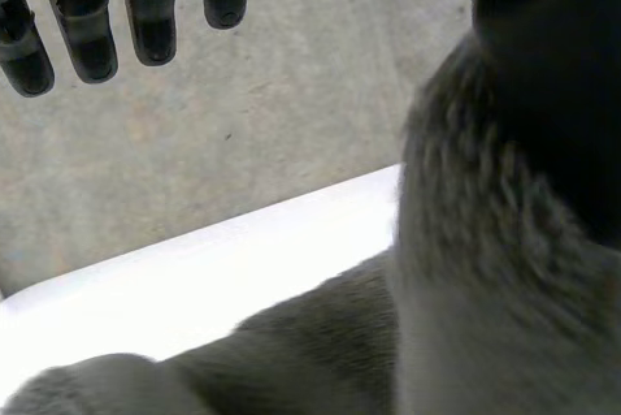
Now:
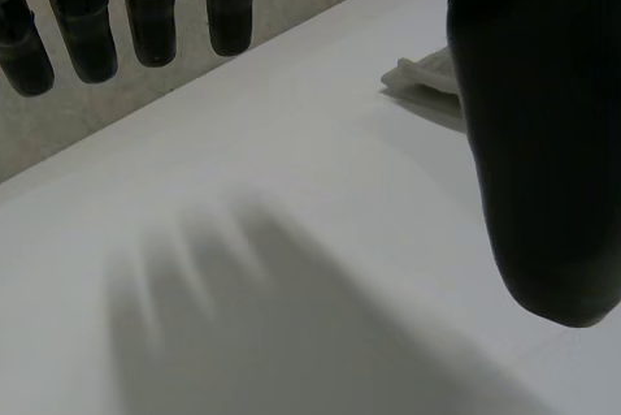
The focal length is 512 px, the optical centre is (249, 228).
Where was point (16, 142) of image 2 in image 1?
[96, 237]
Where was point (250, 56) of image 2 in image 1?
[313, 196]
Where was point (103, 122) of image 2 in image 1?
[172, 233]
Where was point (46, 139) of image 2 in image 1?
[121, 239]
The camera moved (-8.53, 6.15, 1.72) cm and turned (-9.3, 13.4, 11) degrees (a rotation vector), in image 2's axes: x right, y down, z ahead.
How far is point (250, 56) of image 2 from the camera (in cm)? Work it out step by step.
Same point in image 1: (313, 196)
Lens distortion: small
Without the rotation = (313, 196) rotated by (9.3, -13.4, -11) degrees = (178, 111)
Disparity in x = 178 - 250 = -72 px
Pixels from centre = 178 - 249 = -71 px
Depth = (focal length * move right - pixels from centre * move ahead) / disparity = (512 * (-8.53) - (-71) * 1.72) / (-72) = (-4367.36 - (-122.12)) / (-72) = -4245.24 / (-72) = 59.0 cm
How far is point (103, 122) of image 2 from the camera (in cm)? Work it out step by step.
Same point in image 1: (172, 233)
Lens distortion: small
Without the rotation = (172, 233) rotated by (9.3, -13.4, -11) degrees = (36, 175)
Disparity in x = 36 - 103 = -67 px
Pixels from centre = 36 - 249 = -213 px
Depth = (focal length * move right - pixels from centre * move ahead) / disparity = (512 * (-8.53) - (-213) * 1.72) / (-67) = (-4367.36 - (-366.36)) / (-67) = -4001 / (-67) = 59.7 cm
